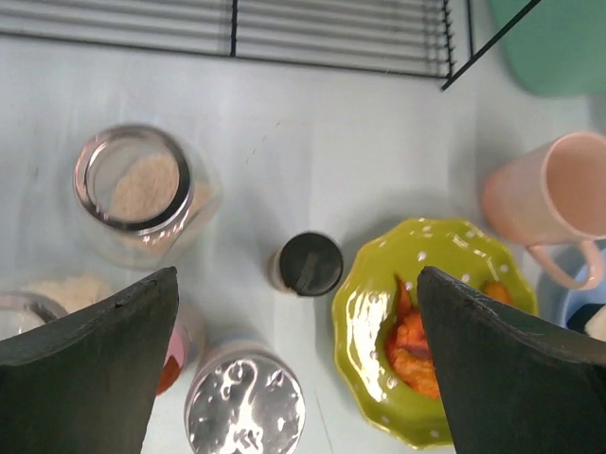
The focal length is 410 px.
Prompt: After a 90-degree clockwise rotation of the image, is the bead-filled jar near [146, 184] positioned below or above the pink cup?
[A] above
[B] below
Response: A

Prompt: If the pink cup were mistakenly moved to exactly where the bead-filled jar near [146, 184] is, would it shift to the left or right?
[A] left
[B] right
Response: A

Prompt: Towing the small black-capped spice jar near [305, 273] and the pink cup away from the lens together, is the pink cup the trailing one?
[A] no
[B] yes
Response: A

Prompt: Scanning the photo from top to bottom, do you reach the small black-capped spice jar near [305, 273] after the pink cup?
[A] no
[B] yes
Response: B

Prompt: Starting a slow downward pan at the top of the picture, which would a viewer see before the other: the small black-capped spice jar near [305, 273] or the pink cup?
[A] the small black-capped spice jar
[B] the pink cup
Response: B

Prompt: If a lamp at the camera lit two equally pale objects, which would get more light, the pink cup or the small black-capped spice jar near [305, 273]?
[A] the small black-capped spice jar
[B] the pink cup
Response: A

